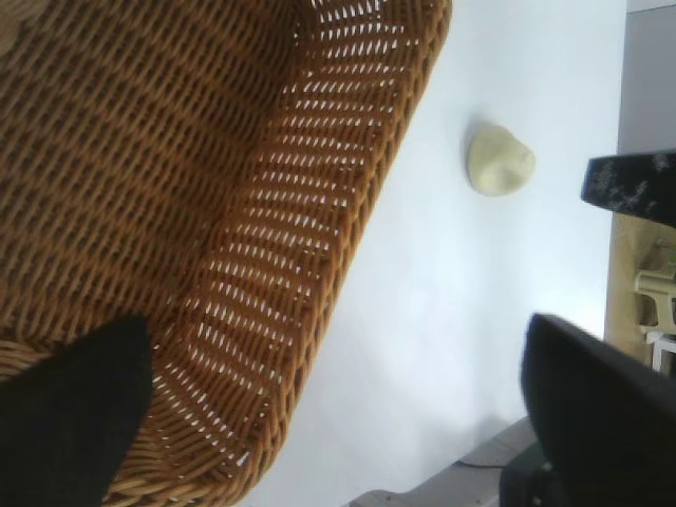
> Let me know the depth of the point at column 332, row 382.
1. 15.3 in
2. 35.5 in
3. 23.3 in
1
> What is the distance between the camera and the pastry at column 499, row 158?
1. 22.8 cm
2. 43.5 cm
2
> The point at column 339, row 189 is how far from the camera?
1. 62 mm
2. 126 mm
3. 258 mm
3
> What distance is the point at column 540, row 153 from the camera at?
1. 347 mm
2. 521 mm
2
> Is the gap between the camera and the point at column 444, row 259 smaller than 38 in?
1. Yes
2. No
1
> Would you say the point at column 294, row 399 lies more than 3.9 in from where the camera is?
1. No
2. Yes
2
